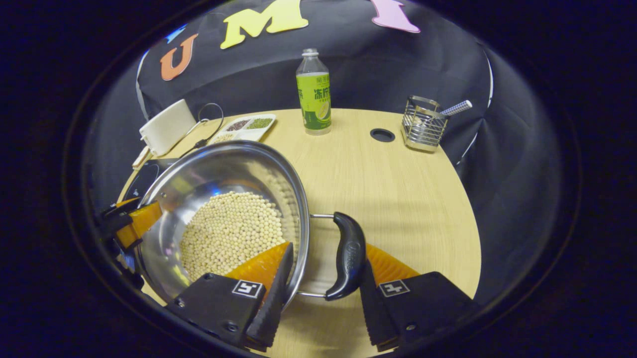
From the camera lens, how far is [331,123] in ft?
1.084

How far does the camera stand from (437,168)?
24.0 cm

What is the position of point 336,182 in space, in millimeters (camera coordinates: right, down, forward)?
(24, -1, 238)

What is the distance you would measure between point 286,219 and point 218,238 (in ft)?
0.352

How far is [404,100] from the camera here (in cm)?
45.9

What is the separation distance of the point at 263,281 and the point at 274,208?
0.435 ft

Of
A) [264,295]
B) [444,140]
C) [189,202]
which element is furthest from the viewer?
[444,140]

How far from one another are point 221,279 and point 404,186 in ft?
0.827

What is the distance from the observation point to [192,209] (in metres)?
0.201

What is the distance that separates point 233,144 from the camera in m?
0.198

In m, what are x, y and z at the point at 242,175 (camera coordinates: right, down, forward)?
(-0.115, -0.013, 0.216)

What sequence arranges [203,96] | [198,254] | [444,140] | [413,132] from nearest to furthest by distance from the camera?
[198,254]
[413,132]
[203,96]
[444,140]

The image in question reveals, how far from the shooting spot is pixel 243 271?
0.272ft

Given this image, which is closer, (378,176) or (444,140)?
(378,176)

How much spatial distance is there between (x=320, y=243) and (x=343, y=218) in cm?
6.7

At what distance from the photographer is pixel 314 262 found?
0.161m

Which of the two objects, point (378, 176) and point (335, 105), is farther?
point (335, 105)

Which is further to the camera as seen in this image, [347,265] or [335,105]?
[335,105]

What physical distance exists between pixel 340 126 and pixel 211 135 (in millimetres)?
379

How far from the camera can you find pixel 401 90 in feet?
1.401

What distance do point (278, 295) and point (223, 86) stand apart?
718mm

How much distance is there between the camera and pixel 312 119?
0.300m

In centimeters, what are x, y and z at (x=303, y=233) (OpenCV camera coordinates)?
(-1.2, 4.2, 11.2)
